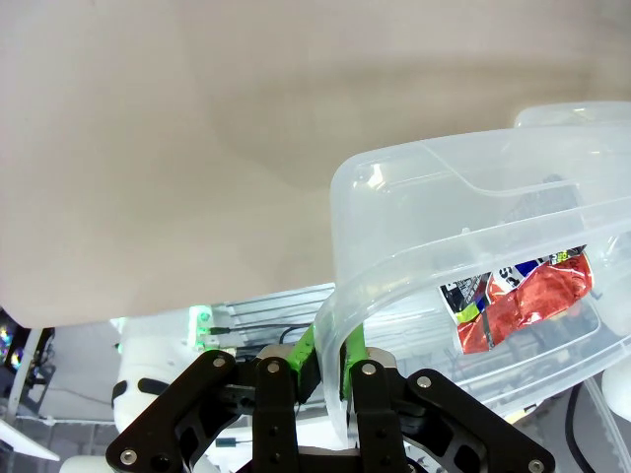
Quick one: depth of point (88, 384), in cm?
213.4 cm or so.
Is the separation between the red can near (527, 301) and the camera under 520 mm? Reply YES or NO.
YES
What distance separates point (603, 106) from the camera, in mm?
It's 279 mm away.
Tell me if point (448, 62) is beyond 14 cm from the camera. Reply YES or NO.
YES
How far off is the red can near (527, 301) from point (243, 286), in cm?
Estimated: 28.6 cm.
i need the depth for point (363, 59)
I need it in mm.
Depth: 247 mm.
